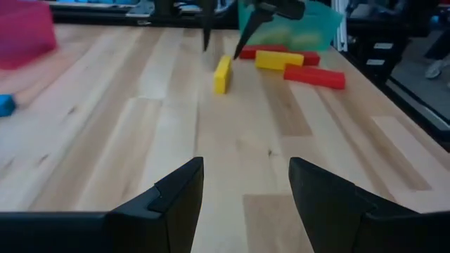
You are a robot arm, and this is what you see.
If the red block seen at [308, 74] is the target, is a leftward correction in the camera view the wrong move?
yes
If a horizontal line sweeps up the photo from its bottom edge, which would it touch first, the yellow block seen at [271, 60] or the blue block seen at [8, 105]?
the blue block
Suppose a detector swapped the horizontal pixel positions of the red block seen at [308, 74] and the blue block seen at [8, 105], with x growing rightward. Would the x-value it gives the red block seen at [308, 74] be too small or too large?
too small
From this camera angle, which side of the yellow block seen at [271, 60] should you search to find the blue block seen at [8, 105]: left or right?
left
